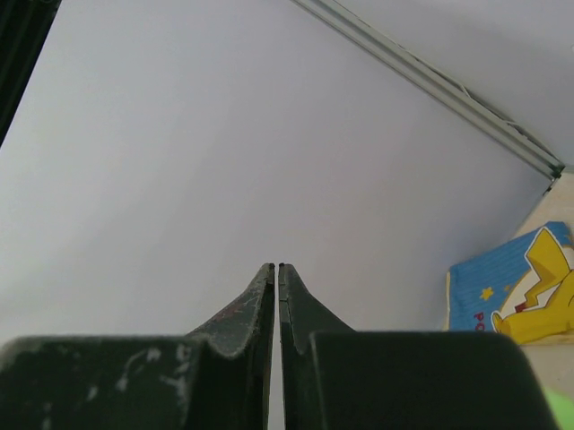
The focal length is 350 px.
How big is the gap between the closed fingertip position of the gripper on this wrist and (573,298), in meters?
0.535

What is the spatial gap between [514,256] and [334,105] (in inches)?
16.71

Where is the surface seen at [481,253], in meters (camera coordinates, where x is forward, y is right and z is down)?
(0.742, 0.414, 0.075)

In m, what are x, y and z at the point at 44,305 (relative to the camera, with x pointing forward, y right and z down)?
(0.735, -0.514, 0.185)

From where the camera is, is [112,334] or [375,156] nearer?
[375,156]

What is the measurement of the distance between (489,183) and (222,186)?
0.534 metres

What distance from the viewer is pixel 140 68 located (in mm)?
627

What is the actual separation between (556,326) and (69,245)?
85.2cm

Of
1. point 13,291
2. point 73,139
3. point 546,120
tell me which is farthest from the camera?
point 13,291

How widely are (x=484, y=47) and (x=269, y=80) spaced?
345 millimetres

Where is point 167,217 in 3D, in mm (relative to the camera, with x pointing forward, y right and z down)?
(697, -238, -1)

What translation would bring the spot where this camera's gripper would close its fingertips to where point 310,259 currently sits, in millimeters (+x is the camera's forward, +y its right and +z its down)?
(584, 53, 66)

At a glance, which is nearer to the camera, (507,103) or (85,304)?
(507,103)

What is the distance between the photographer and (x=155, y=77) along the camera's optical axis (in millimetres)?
631

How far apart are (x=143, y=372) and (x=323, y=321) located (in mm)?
58

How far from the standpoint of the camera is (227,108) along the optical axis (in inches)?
25.58

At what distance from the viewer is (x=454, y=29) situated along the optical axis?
1.582 ft

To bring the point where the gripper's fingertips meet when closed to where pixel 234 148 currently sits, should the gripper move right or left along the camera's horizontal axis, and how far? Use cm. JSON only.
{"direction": "left", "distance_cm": 9.6}

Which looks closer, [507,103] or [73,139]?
[507,103]

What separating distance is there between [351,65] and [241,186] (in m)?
0.303

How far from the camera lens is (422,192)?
705 millimetres

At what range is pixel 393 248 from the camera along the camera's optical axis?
28.89 inches

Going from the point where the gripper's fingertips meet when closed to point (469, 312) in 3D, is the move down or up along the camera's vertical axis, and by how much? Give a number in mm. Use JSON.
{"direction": "down", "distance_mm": 155}

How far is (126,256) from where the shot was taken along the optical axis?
715 millimetres

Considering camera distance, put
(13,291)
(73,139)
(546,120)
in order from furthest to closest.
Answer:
(13,291), (73,139), (546,120)

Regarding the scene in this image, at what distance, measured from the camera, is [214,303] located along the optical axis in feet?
2.456

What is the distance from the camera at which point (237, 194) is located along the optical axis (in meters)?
0.691
